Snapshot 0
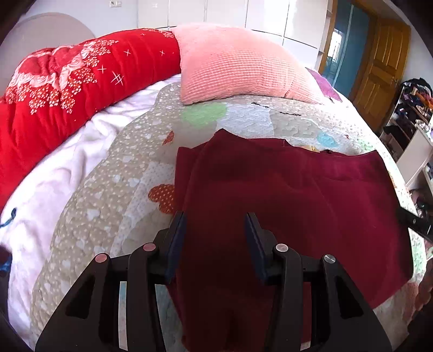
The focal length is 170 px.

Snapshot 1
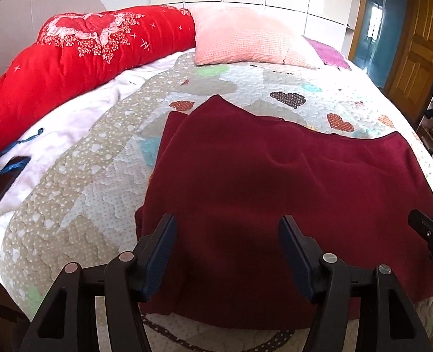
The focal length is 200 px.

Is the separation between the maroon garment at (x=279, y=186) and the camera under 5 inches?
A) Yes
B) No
B

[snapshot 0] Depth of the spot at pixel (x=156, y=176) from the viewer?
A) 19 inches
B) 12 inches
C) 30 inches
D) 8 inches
D

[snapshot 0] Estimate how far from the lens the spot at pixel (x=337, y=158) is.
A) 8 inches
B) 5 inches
A

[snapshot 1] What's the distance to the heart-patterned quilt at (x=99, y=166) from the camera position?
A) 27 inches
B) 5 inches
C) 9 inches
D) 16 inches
C

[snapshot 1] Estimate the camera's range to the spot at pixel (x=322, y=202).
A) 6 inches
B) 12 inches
A

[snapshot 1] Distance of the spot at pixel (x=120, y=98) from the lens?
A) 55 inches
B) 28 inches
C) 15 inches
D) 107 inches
C

